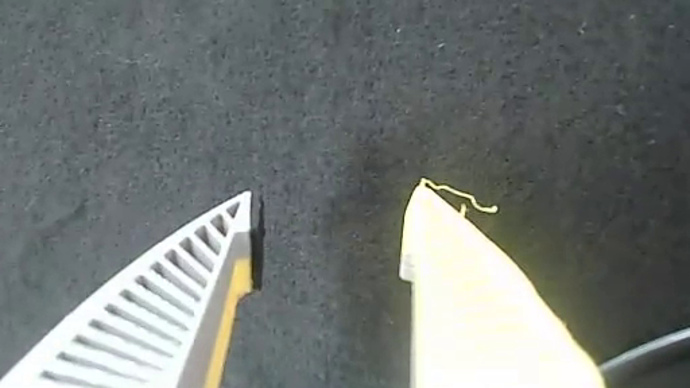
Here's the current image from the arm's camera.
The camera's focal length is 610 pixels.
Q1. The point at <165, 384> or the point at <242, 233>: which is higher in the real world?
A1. the point at <165, 384>

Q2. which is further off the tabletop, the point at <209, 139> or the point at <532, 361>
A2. the point at <532, 361>

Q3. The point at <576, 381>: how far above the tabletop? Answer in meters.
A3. 0.061 m

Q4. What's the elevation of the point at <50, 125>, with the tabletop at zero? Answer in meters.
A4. 0.000 m

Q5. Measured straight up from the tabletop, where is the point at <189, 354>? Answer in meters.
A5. 0.065 m

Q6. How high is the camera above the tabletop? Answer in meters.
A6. 0.148 m

